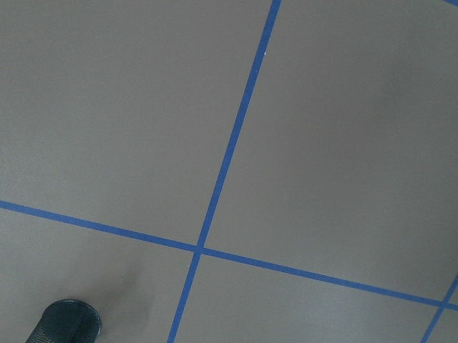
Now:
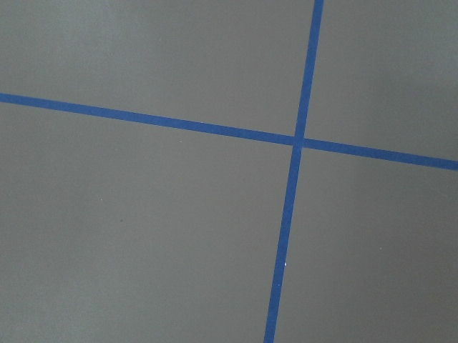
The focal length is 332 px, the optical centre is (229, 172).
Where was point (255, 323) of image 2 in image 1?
[231, 102]
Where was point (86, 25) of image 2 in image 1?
out of view
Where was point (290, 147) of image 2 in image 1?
out of view
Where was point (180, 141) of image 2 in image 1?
out of view
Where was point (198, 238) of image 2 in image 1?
[190, 19]
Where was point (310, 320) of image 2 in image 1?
[276, 105]
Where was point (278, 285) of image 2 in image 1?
[255, 73]
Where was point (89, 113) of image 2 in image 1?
out of view
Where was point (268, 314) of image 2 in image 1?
[243, 97]
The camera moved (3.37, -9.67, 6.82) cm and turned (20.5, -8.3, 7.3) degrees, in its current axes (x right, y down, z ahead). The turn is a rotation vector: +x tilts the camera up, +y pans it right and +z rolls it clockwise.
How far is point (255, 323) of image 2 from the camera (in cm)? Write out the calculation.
Match in image 1: (231, 102)
Lens distortion: small
Corrected for the turn = (231, 102) rotated by (-20.5, 8.3, -7.3) degrees = (278, 219)
Disparity in y = 219 - 323 = -104 px
Pixels from centre = 219 - 172 = 47 px
Depth = (focal length * move down - pixels from centre * move ahead) / disparity = (332 * (-9.67) - 47 * 6.82) / (-104) = (-3210.44 - 320.54) / (-104) = -3530.98 / (-104) = 34.0 cm
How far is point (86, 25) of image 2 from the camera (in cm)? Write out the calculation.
Match in image 1: out of view, so can't triangulate
Depth by eye ~ 37.0 cm
